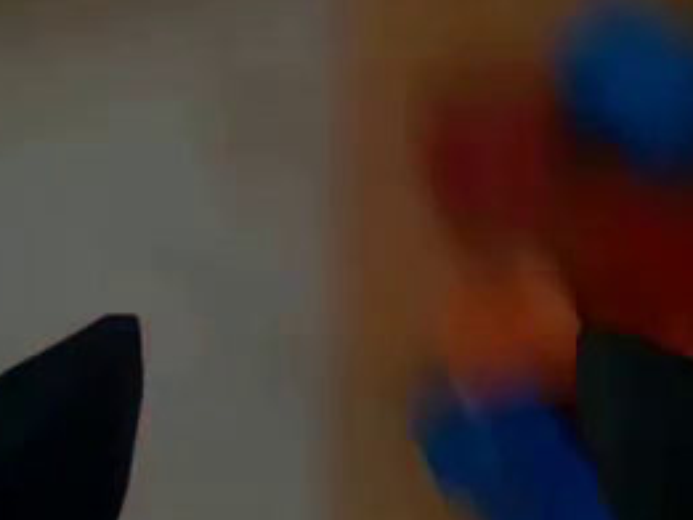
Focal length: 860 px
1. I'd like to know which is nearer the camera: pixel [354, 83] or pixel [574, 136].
pixel [574, 136]
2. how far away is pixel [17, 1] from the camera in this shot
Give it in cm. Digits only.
27.1
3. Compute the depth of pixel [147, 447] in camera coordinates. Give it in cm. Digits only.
27.0
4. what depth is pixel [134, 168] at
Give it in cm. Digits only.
26.3
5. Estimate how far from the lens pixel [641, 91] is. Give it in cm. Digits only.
18.4
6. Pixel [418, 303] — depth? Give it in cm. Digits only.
23.9
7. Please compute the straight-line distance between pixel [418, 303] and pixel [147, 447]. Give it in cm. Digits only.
9.9
